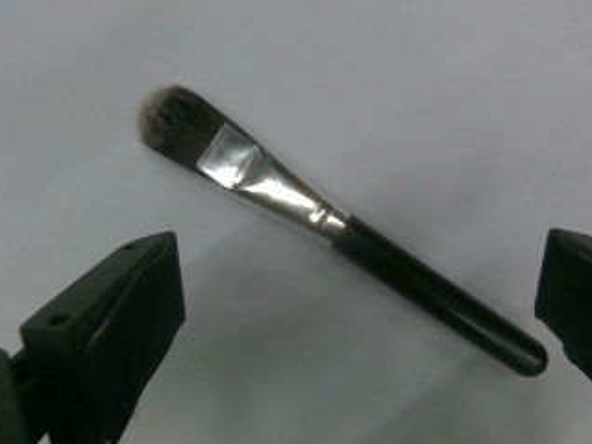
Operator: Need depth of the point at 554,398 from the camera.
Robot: roughly 5.0 in
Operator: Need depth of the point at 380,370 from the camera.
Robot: roughly 4.9 in
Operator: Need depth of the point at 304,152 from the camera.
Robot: roughly 4.9 in
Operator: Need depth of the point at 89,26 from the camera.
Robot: roughly 4.9 in
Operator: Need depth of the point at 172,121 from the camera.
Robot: roughly 4.6 in
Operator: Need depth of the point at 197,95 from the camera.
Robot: roughly 4.7 in
